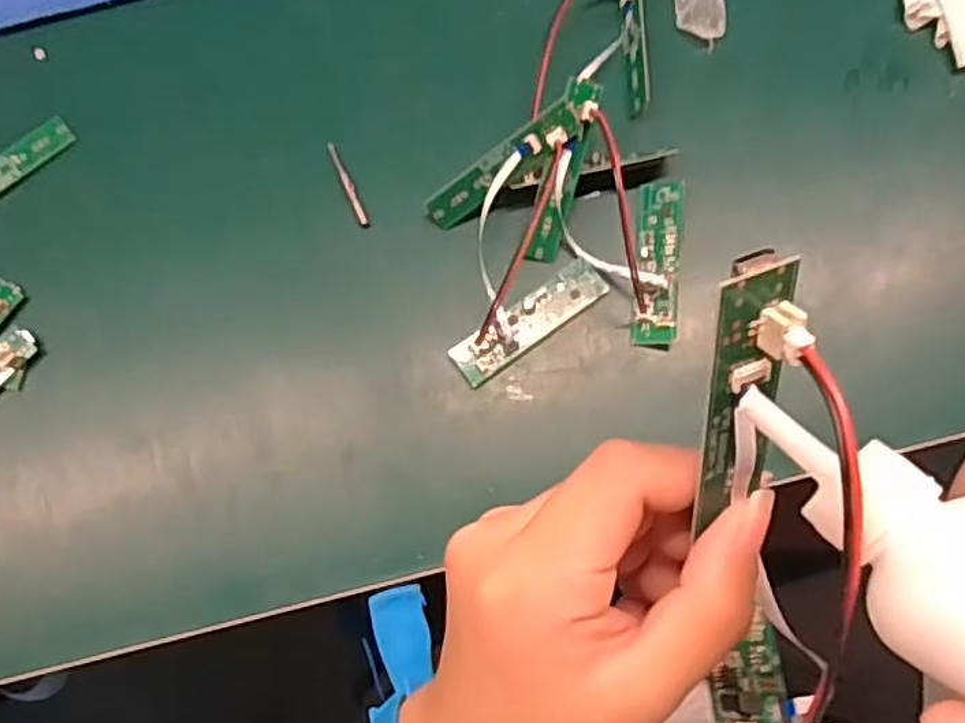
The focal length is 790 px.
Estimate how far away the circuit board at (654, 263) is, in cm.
39.1
